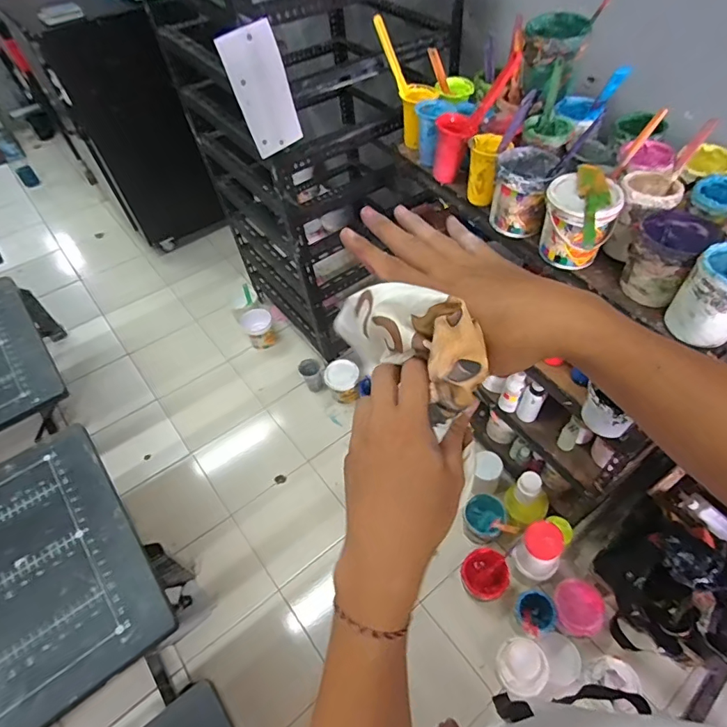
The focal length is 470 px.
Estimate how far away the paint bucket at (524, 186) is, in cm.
94.7
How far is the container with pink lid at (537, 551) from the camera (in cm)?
125.2
